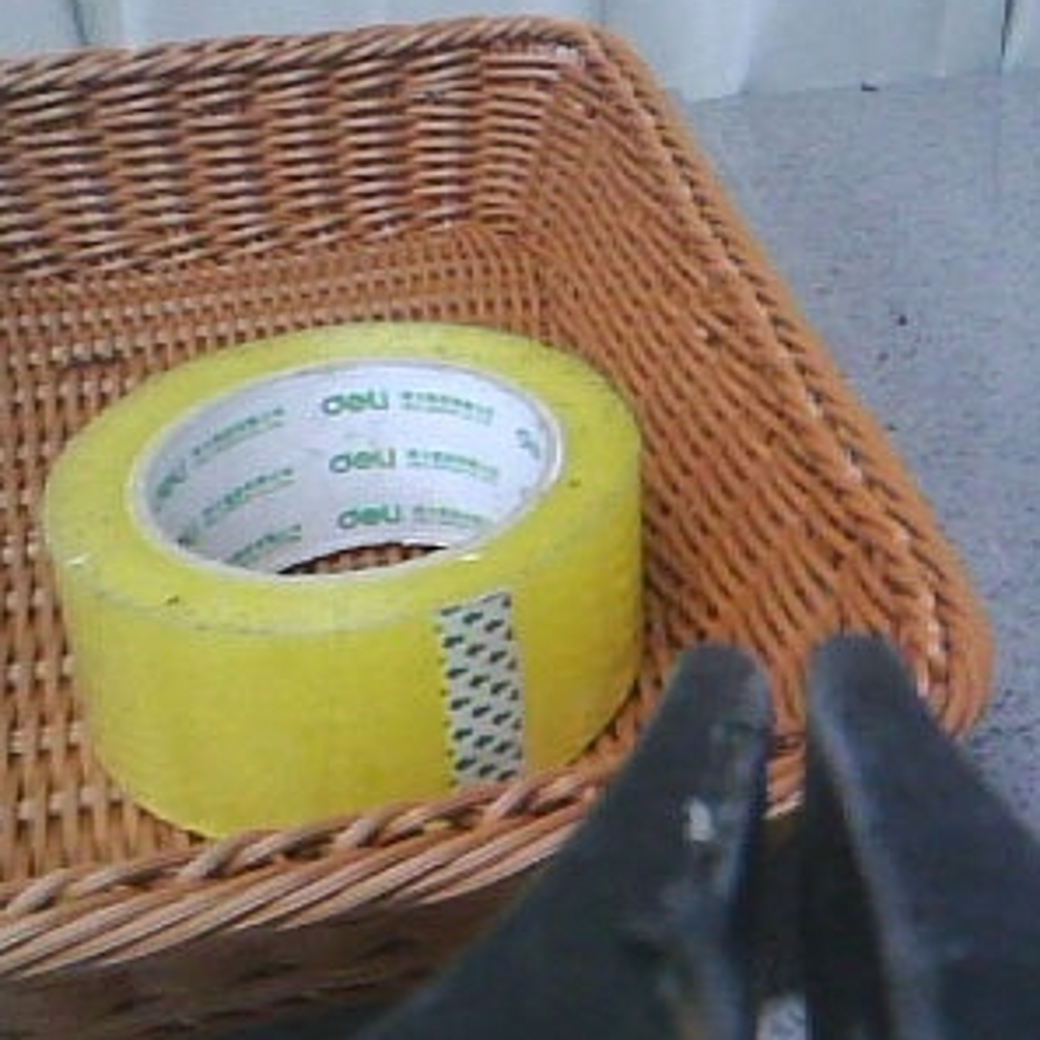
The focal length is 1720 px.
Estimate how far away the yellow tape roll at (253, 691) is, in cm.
30.3
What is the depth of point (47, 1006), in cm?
26.0
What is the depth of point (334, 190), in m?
0.513
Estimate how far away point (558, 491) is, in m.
0.321
